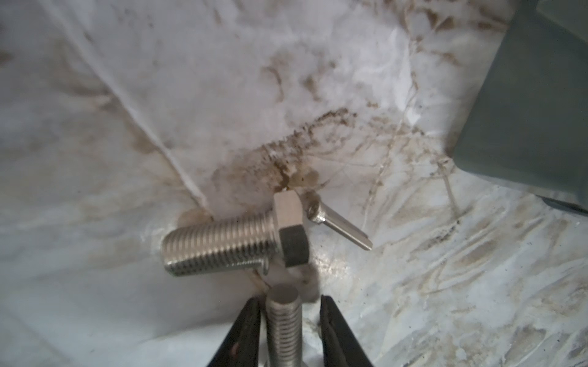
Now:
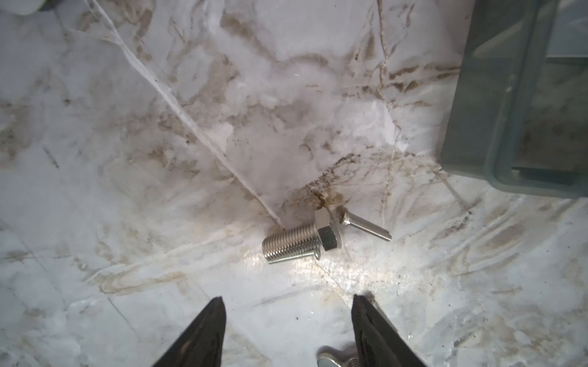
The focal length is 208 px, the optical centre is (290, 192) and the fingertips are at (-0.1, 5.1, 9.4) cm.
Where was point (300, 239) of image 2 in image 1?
[241, 240]
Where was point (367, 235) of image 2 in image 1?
[341, 239]
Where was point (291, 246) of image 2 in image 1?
[221, 252]
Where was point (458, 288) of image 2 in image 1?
[423, 308]
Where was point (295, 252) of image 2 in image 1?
[228, 262]
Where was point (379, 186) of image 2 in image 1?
[371, 169]
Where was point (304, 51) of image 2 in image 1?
out of view
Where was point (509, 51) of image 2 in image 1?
out of view
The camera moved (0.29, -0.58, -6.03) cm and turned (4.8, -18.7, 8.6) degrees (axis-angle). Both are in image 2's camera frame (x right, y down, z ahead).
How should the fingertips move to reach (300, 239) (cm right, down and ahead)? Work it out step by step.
Same point in image 1: (241, 240)
Lens distortion: small
Corrected for the turn = (241, 240) rotated by (-4.8, 18.7, -8.6) degrees = (318, 260)
Disparity in y = 260 − 239 = 21 px
Pixels from centre = 260 − 192 = 68 px
Depth = (focal length × move down − pixels from centre × move ahead) ÷ disparity = (208 × (-0.58) − 68 × (-6.03)) ÷ 21 = (-120.64 − (-410.04)) ÷ 21 = 289.4 ÷ 21 = 13.8 cm
Right of the camera ≈ 0.7 cm
Down from the camera ≈ 2.9 cm
Offset = (right, down, depth) − fingertips = (0.7, 2.9, 13.8) − (-0.1, 5.1, 9.4) = (0.8, -2.2, 4.4) cm
Would the fingertips close on that exact spot? no
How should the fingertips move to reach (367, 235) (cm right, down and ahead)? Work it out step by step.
Same point in image 1: (341, 239)
Lens distortion: small
Corrected for the turn = (341, 239) rotated by (-4.8, 18.7, -8.6) degrees = (434, 251)
Disparity in x = 434 − 367 = 67 px
Pixels from centre = 434 − 290 = 144 px
Depth = (focal length × move right − pixels from centre × move ahead) ÷ disparity = (208 × 0.29 − 144 × (-6.03)) ÷ 67 = (60.32 − (-868.32)) ÷ 67 = 928.64 ÷ 67 = 13.9 cm
Right of the camera ≈ 5.2 cm
Down from the camera ≈ 2.7 cm
Offset = (right, down, depth) − fingertips = (5.2, 2.7, 13.9) − (-0.1, 5.1, 9.4) = (5.3, -2.4, 4.5) cm
Would the fingertips close on that exact spot? no
